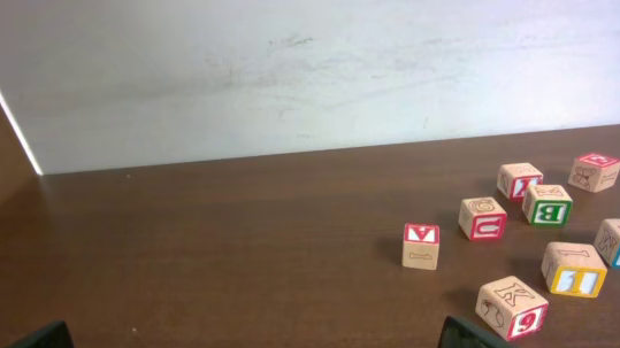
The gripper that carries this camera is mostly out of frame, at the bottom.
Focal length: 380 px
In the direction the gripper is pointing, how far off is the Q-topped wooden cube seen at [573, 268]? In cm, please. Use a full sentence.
Along the gripper's pointing direction, the Q-topped wooden cube seen at [573, 268] lies ahead of the fingertips by 16.5 centimeters.
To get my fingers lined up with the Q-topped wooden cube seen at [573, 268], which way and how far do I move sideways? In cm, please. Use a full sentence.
The side-to-side move that centers the gripper on the Q-topped wooden cube seen at [573, 268] is 24.3 centimeters right.
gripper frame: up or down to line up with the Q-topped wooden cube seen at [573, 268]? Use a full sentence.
In the gripper's frame, the vertical direction toward the Q-topped wooden cube seen at [573, 268] is down.
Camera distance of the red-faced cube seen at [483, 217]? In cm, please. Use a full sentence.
The red-faced cube seen at [483, 217] is at a depth of 35.6 centimeters.
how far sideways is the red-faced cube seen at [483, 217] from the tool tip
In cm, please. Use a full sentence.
The TCP must translate sideways to align with the red-faced cube seen at [483, 217], by 21.6 centimeters right.
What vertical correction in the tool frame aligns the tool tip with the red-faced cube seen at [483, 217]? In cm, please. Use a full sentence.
For the arm to point straight at the red-faced cube seen at [483, 217], its up/down shift in the end effector's frame is 9.3 centimeters down.
